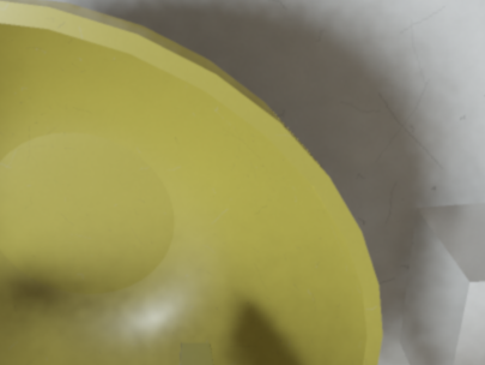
Input: how far away is the bowl located at (70, 216) from the camera in this shot
Reply in plain English.
Output: Depth: 152 millimetres.
Input: Which of the surface at (110, 62) and the surface at (387, 222) is at the greater distance from the camera? Reply in plain English.
Output: My answer is the surface at (387, 222).
Input: Identify whichever of the surface at (270, 168) and the surface at (451, 102) lies farther from the camera. Reply in plain English.
Output: That's the surface at (451, 102).
Input: From this vantage point, how far off is the surface at (241, 226)? Reply in plain English.
Output: About 146 millimetres.
Input: Camera distance of the surface at (448, 185)? Reply in plain English.
Output: 161 millimetres, roughly.
Input: The surface at (436, 231): less than 80 millimetres from camera? Yes or no?
Output: no
Input: Find the distance between the surface at (270, 168) and the bowl located at (70, 216). Reply in plain English.
Output: Approximately 67 millimetres.
